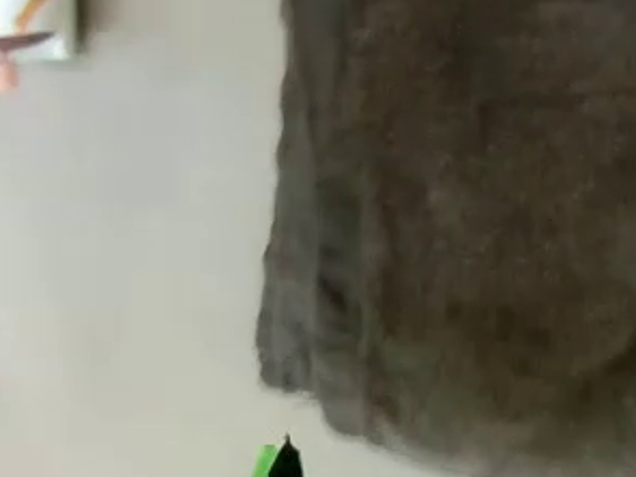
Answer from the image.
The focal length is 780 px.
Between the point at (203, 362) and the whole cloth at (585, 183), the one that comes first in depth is the whole cloth at (585, 183).
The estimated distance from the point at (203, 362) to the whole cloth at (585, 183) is 15.6 cm.
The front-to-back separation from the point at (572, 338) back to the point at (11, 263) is 14.2 cm.
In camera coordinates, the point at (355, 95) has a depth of 20.4 cm.
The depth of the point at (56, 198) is 30.3 cm.
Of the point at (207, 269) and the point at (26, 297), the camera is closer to the point at (207, 269).
